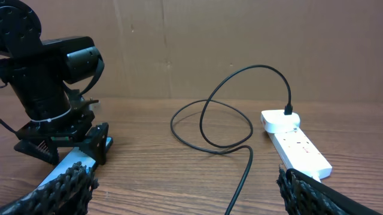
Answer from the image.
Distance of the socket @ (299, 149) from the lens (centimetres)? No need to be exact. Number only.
35
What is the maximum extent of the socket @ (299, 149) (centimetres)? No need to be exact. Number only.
11
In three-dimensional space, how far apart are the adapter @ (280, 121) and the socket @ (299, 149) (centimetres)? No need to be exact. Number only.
6
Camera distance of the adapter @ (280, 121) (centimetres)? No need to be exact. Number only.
39
